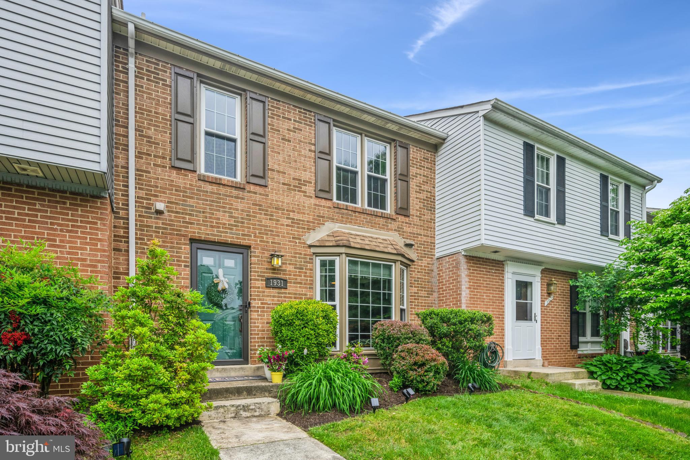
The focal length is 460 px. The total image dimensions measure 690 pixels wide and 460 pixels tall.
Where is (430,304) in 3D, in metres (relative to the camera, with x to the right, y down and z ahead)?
(1.93, 1.68, 10.33)

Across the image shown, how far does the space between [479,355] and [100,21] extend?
8.78 metres

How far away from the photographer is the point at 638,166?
12.8 metres

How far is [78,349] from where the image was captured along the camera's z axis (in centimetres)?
482

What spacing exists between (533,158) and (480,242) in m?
2.88

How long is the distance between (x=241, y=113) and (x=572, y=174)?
844 centimetres

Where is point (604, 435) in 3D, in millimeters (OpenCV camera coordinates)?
(3346, 2645, 5910)

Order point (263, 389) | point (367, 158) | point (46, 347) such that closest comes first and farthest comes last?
point (46, 347) → point (263, 389) → point (367, 158)

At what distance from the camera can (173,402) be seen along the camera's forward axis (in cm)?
498

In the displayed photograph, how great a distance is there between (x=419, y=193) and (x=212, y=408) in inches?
265

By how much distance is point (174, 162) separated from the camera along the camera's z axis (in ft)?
23.8

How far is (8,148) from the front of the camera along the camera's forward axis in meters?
4.76

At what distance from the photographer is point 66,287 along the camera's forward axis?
496cm

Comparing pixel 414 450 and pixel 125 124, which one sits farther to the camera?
pixel 125 124

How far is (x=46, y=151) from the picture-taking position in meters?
4.96

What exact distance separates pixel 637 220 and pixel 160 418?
545 inches

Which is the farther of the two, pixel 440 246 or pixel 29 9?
pixel 440 246

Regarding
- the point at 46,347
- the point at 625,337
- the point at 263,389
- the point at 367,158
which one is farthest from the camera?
the point at 625,337

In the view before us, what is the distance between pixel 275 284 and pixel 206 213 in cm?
170

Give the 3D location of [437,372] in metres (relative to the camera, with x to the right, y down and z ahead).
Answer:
(1.48, 2.27, 7.32)

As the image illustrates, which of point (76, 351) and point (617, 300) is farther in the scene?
point (617, 300)

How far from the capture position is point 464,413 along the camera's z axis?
20.3 feet

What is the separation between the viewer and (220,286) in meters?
7.49
